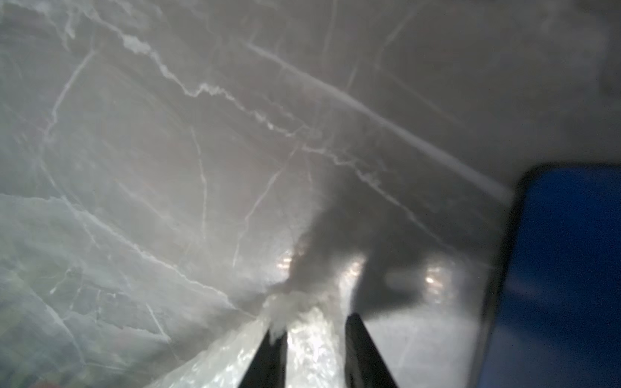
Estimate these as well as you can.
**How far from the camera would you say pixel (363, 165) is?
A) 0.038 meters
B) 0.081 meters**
B

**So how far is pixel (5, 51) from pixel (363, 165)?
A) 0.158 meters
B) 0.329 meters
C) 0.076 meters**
A

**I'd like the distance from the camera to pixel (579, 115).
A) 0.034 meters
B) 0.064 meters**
B

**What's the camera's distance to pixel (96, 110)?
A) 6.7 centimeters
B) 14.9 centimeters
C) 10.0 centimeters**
C

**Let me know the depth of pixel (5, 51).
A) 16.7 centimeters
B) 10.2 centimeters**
B

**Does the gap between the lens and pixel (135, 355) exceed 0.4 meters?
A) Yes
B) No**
B

